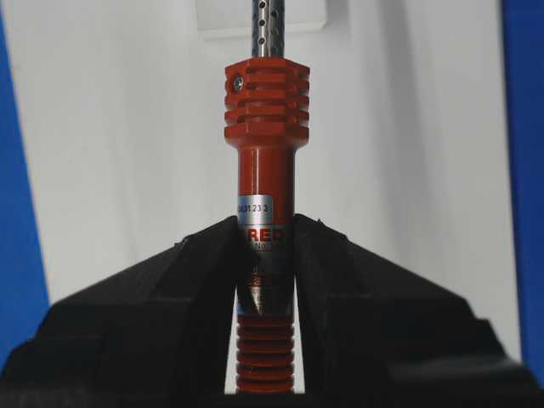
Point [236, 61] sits 256 millimetres from the camera.
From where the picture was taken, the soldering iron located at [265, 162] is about 153 millimetres away.
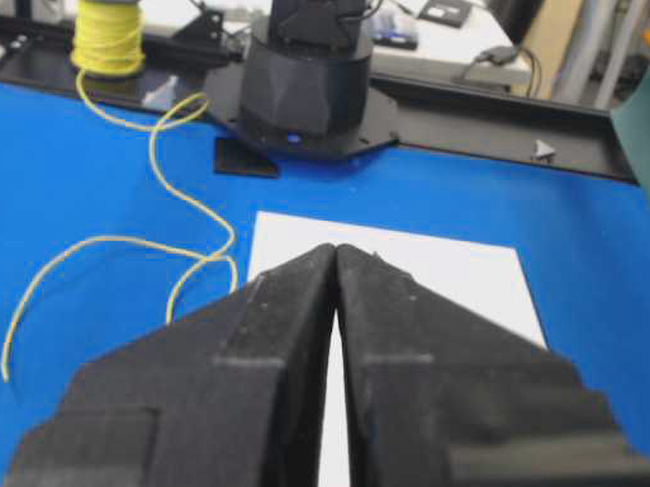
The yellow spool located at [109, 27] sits 813 millimetres from the camera.
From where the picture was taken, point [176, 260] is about 610 millimetres away.
